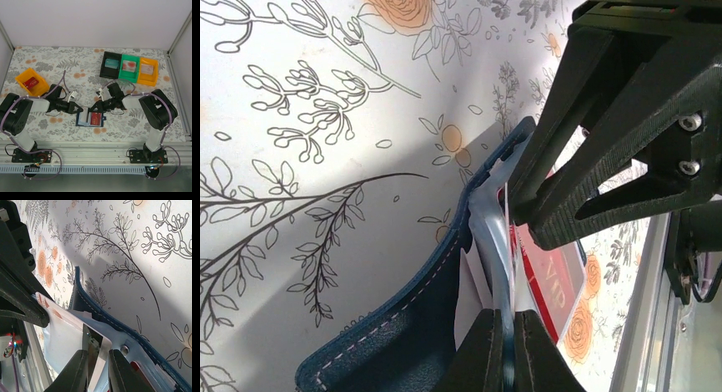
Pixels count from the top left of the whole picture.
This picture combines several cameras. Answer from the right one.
offset from gripper axis to the card holder located at (398, 343) (meters; use signs: + is right and up) = -0.035, -0.016
gripper lateral delta to the red credit card located at (557, 275) (meters; use signs: + is right) = 0.025
the red credit card located at (557, 275) depth along approach from the jaw tips (meters) = 0.075
